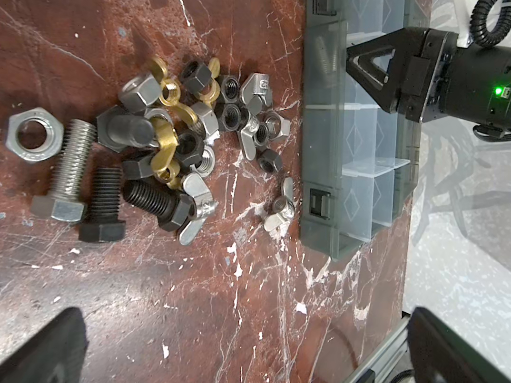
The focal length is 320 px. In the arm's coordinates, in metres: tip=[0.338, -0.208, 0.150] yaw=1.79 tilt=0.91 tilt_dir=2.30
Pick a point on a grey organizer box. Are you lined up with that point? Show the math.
Grey organizer box: at (323, 137)
Spot straight below the gripper: (87, 233)
Gap right in the image: about 0.227 m
Gap up in the image: about 0.041 m
Image right, in the arm's axes = (cos(yaw), sin(yaw)) = (cos(1.79), sin(1.79)) = (-0.217, 0.976)
Image up, in the arm's axes = (-sin(yaw), cos(yaw)) = (-0.976, -0.217)
Move = gap right * image right + gap up * image up = 0.227 * (-0.217, 0.976) + 0.041 * (-0.976, -0.217) = (-0.089, 0.213) m
New position = tip + move = (0.338, -0.208) + (-0.089, 0.213) = (0.249, 0.005) m
Length of the move = sqrt((-0.089)^2 + 0.213^2) = 0.231 m
Lined up (within 0.02 m)? 0.231 >= 0.02, so no
